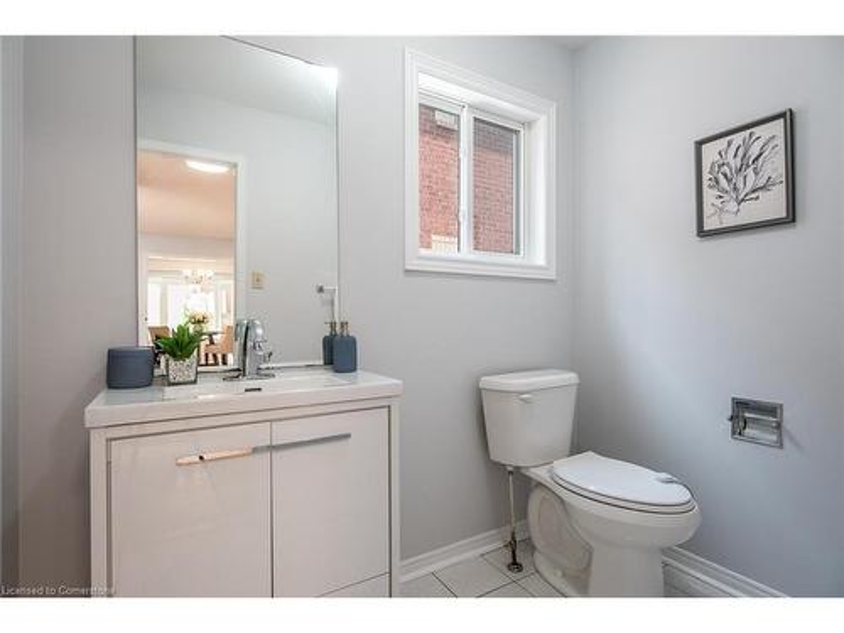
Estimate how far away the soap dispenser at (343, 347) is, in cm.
146.6
